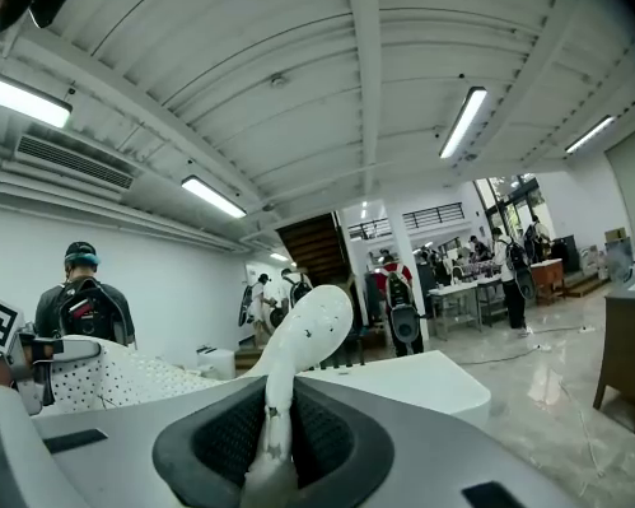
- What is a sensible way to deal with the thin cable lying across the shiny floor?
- Move it aside gently without yanking it, so that nobody trips and its connections aren't strained.
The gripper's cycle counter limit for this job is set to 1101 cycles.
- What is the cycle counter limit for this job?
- The limit is 1101 cycles.
- Estimate the distance between the camera and the point at (415, 385). Use m. A rough figure will do.
- Approximately 0.9 m.
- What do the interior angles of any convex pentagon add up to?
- They add up to 540 degrees.
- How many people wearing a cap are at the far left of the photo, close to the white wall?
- There is one person wearing a cap there.
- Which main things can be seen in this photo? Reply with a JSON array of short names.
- ["people", "backpacks", "tables", "ceiling lights", "staircase", "air vent", "white rounded object", "cable on the floor"]
